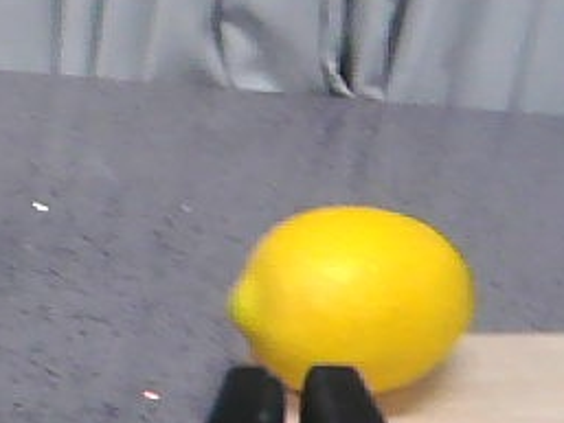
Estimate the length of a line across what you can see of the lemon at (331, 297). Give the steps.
Actual size ≈ 8.4 cm
Endpoints: (231, 292), (475, 305)
Apparent size = √((475 − 231)² + (305 − 292)²) = 244 px
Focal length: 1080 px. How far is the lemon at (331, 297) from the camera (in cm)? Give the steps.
Depth = focal length × actual size / apparent size = 1080 × 8.4 / 244 = 37.2 cm
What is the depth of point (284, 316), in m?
0.34
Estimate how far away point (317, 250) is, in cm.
35.2
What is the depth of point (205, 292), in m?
0.47
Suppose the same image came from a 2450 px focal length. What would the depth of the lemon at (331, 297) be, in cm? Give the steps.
Depth = focal length × actual size / apparent size = 2450 × 8.4 / 244 = 84.3 cm
